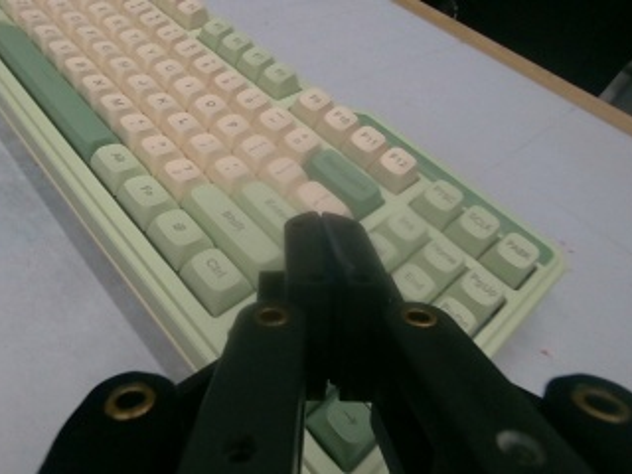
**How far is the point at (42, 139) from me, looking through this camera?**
18.7 centimetres

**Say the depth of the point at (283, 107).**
22.9 centimetres

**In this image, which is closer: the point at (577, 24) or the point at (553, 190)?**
the point at (553, 190)

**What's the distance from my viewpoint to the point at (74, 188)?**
17.3 centimetres

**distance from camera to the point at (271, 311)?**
7.4 centimetres

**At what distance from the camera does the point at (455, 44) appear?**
41.5 centimetres

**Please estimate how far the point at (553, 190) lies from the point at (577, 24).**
151.7 centimetres

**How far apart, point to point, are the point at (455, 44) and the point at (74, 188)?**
37.2 centimetres

